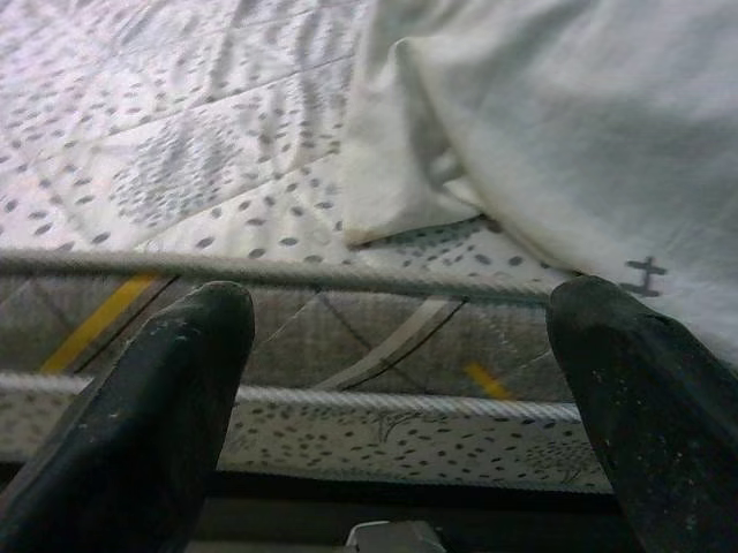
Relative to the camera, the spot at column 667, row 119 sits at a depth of 0.187 meters.
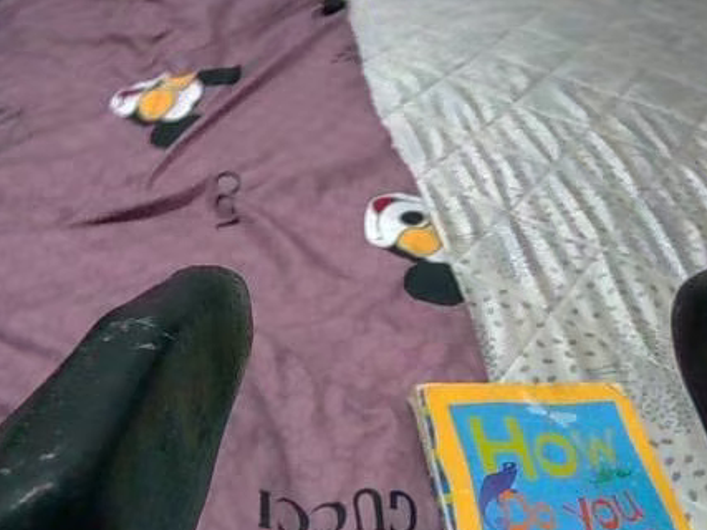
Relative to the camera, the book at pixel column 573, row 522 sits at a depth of 0.391 meters.
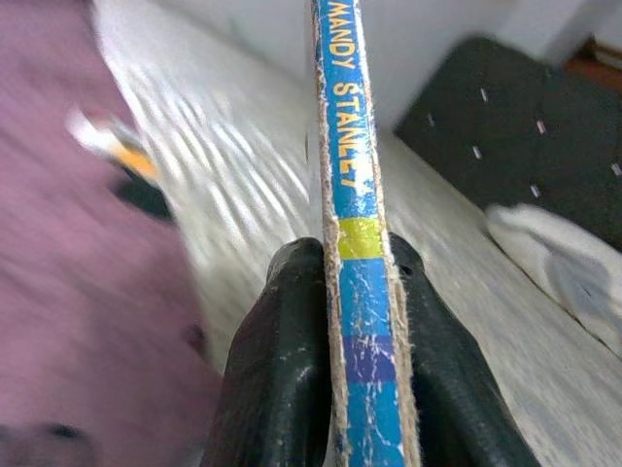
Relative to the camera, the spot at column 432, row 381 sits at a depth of 0.061 meters.
